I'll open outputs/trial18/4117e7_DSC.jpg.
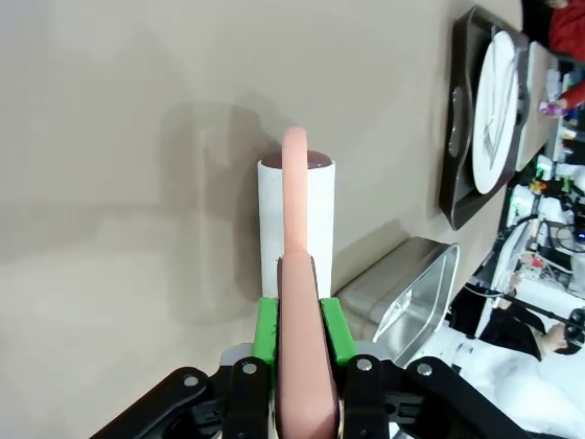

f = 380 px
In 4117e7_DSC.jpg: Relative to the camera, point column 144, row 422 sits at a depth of 8cm.
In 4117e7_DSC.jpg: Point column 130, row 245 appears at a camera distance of 18cm.
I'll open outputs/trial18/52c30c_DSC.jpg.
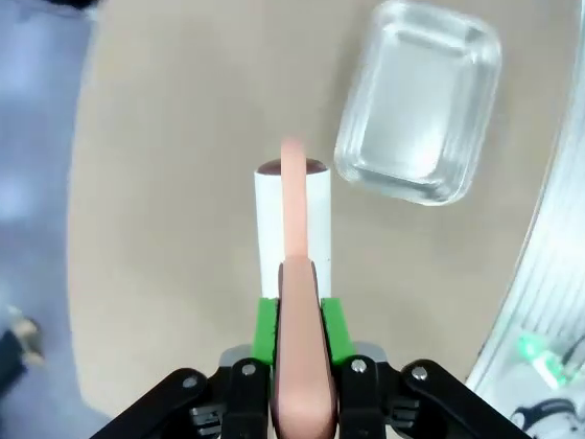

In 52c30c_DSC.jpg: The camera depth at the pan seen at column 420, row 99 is 38cm.
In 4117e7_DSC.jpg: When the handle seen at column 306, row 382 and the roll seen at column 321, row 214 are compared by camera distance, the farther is the roll.
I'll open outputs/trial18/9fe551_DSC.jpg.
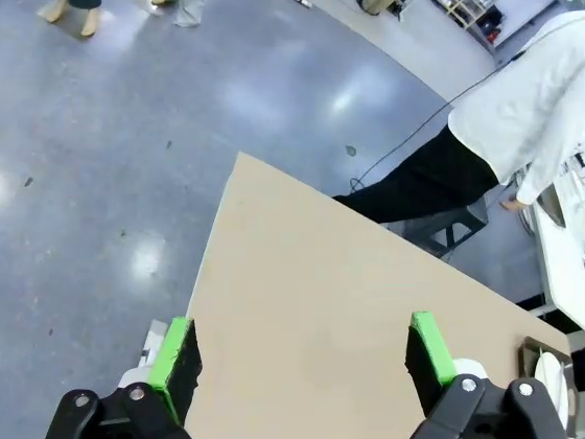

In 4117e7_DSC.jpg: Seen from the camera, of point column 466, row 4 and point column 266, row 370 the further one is point column 466, row 4.
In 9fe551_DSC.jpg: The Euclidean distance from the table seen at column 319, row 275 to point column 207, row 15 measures 203cm.
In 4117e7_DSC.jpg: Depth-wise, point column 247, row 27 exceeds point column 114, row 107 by 4cm.
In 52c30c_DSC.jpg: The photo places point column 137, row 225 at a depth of 47cm.
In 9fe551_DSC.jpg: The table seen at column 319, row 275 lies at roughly 52cm from the camera.
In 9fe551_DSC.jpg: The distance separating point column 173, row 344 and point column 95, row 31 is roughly 192cm.
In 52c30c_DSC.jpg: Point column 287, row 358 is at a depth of 11cm.
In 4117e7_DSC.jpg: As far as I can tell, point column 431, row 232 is 47cm from the camera.
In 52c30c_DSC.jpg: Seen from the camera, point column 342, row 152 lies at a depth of 36cm.
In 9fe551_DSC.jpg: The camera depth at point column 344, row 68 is 255cm.
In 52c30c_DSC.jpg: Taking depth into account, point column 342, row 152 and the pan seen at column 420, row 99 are 11cm apart.
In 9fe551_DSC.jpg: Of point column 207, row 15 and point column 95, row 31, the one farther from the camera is point column 207, row 15.
